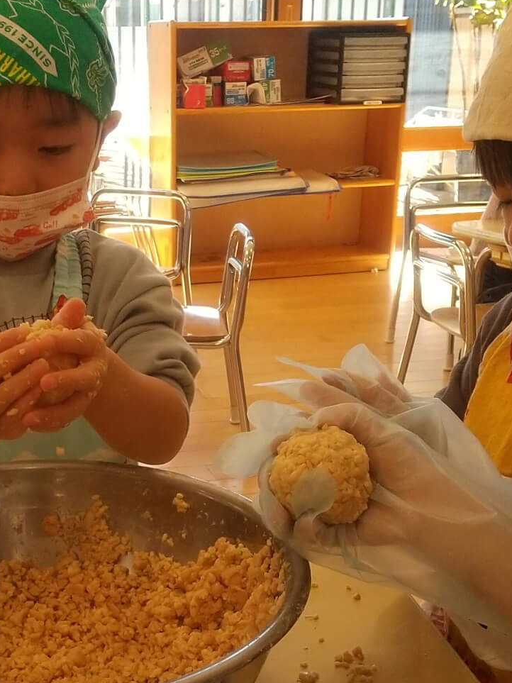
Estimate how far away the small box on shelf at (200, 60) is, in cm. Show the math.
Opposite edges: (177, 71), (229, 49)
Real span ≈ 28.6 cm
Apparent span = sqrt((229 - 177)^2 + (71 - 49)^2) = 56 px
Focal length ≈ 980 px
Depth = focal length * real span / apparent span = 980 * 28.6 / 56 = 500.5 cm
